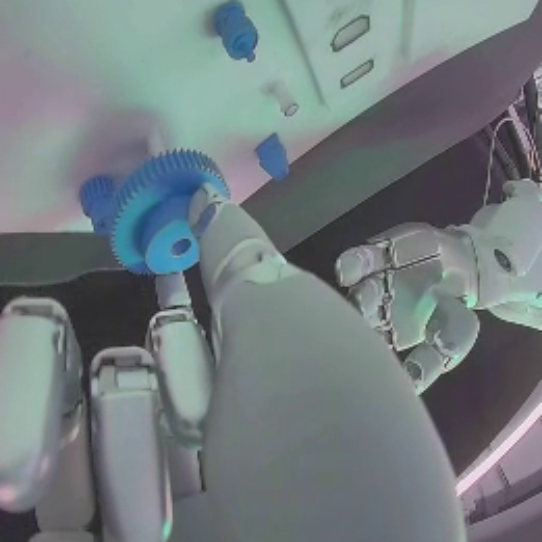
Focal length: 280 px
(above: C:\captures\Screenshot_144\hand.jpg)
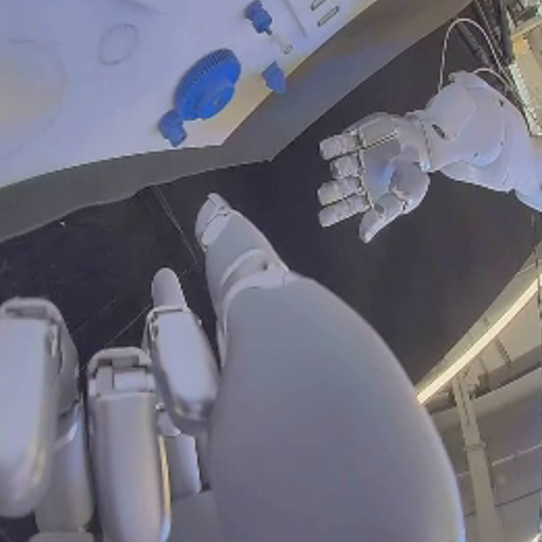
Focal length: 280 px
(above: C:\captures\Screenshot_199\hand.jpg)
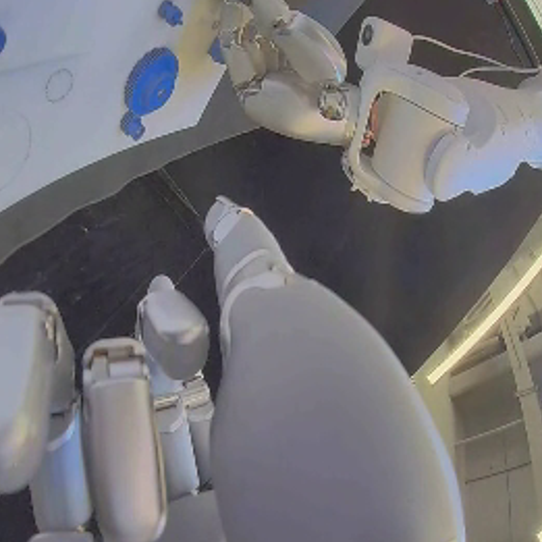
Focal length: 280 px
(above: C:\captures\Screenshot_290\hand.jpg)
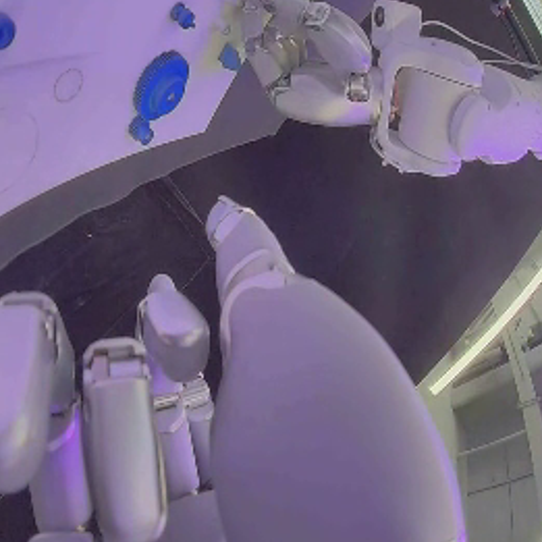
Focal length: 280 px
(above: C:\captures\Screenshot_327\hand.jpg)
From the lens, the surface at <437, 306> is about 109.4 cm away.
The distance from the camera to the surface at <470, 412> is 245.1 cm.
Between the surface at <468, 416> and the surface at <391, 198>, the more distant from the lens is the surface at <468, 416>.
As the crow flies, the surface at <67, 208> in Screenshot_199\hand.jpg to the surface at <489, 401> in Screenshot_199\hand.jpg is 352.7 cm.
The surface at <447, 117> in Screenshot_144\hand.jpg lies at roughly 35.3 cm from the camera.
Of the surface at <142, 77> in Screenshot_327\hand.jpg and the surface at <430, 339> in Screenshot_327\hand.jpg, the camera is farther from the surface at <430, 339> in Screenshot_327\hand.jpg.
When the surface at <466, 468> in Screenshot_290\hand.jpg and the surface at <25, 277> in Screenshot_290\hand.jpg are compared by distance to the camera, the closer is the surface at <25, 277> in Screenshot_290\hand.jpg.
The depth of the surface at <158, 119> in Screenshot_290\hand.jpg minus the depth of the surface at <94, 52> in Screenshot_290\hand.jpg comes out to 15.3 cm.
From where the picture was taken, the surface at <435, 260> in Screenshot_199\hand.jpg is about 108.8 cm away.
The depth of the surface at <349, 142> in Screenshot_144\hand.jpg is 29.2 cm.
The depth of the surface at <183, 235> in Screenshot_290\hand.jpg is 91.4 cm.
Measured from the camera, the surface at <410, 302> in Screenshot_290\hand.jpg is 111.8 cm away.
